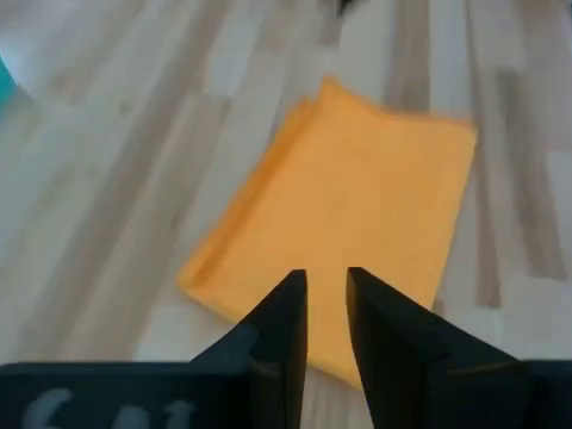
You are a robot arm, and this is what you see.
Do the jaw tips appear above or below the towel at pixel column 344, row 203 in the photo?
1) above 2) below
2)
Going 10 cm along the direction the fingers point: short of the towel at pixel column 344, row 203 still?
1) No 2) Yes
2)
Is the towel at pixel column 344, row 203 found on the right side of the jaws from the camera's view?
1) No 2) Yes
2)
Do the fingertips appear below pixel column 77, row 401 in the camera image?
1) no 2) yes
1)
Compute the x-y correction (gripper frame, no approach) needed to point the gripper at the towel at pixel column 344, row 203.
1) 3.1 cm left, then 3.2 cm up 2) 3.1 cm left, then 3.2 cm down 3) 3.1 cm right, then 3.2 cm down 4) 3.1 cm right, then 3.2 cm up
3)
